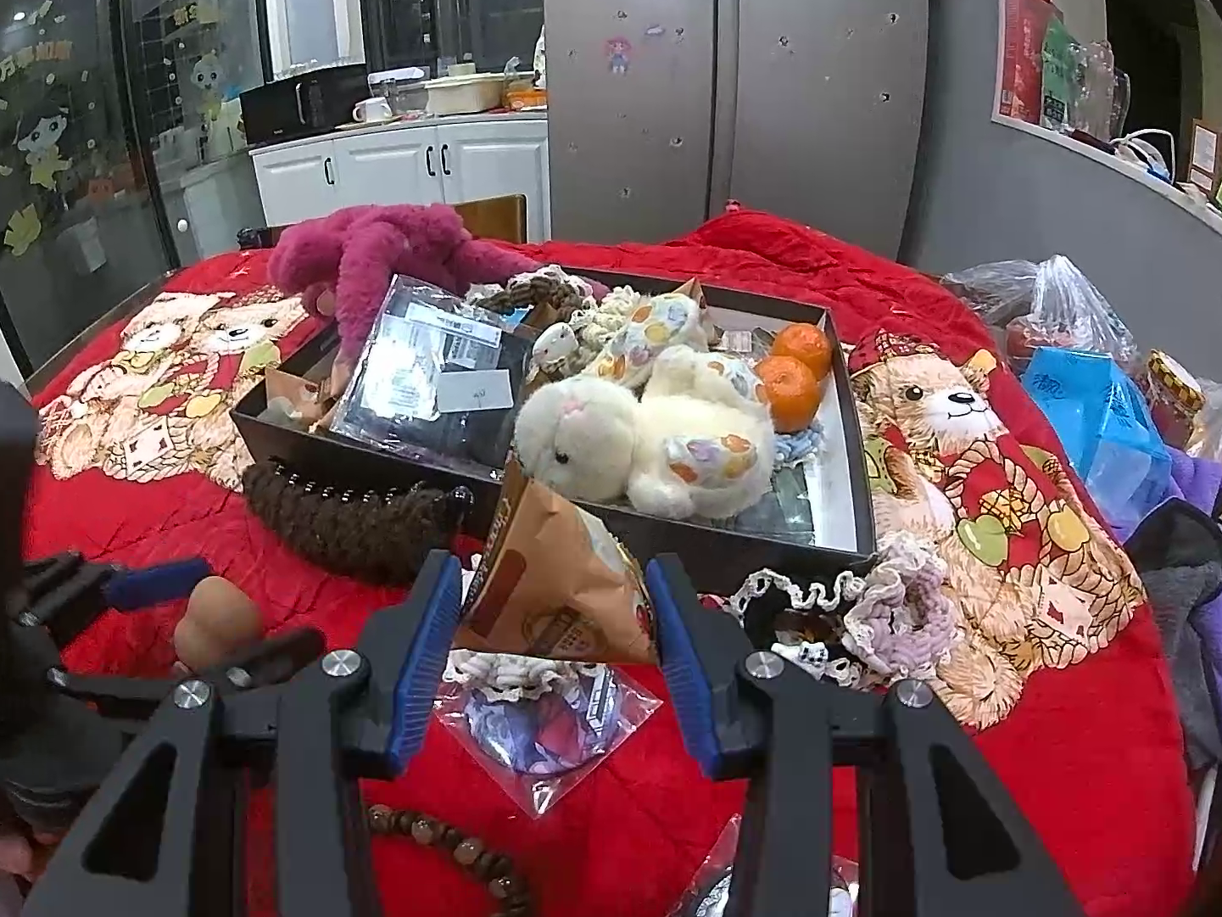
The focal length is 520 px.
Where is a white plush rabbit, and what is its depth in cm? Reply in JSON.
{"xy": [690, 449], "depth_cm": 17.5}
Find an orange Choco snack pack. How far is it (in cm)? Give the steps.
Pixel: (559, 587)
Edge pixels: (484, 552), (645, 591)
Size in pixels = √((645 − 484)² + (591 − 552)²) = 166 px
Physical size ≈ 3.5 cm
Depth = focal length × physical size / size in pixels = 520 × 3.5 / 166 = 11.0 cm
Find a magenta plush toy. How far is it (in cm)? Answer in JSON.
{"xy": [342, 258], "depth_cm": 23.5}
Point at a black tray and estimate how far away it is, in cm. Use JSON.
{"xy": [719, 556], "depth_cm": 18.0}
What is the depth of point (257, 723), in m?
0.06
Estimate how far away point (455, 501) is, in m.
0.19
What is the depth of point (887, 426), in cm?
26.9
